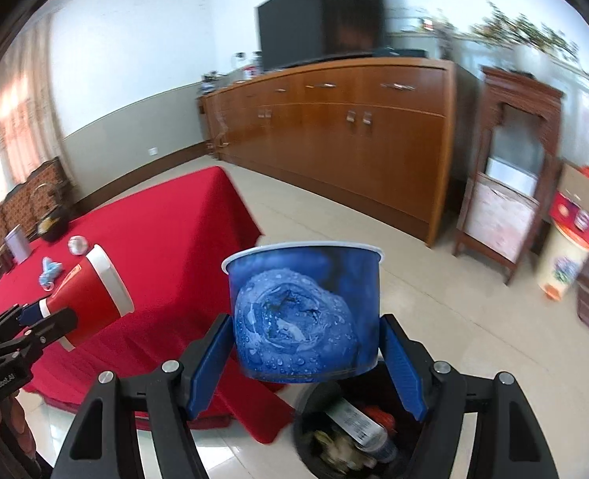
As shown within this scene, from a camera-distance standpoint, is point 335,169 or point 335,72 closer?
point 335,72

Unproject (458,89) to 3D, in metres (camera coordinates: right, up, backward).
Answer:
(0.561, 0.541, -0.584)

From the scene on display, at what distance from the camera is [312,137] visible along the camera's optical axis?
4.053 ft

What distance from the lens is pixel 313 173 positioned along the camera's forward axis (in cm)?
138.3

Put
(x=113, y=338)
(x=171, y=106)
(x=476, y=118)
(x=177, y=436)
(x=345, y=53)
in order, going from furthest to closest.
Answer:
(x=171, y=106) → (x=345, y=53) → (x=476, y=118) → (x=113, y=338) → (x=177, y=436)

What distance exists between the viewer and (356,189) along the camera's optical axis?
117.1 centimetres

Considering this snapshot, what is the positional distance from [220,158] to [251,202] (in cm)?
126.2

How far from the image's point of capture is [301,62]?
1333 mm

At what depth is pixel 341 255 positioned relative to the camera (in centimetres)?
8.9

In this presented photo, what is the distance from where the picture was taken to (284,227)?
120.6 centimetres

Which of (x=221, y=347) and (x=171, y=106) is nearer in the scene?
(x=221, y=347)

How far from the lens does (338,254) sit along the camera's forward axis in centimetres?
8.8

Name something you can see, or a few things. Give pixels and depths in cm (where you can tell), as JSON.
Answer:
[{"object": "white tin", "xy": [16, 242]}, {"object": "black trash bin", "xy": [350, 436], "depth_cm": 34.7}, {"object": "black kettle", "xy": [52, 219]}, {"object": "blue paper cup", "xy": [304, 313], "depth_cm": 8.2}, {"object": "small wooden cabinet", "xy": [512, 187]}, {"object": "cardboard box", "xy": [583, 215]}]

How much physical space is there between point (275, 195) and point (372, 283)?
1456mm

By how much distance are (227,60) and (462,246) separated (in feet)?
9.613

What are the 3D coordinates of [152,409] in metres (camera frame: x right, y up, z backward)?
(-0.042, -0.047, -0.048)

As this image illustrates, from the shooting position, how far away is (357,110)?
3.058 ft

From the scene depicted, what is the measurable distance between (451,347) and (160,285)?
0.750 meters
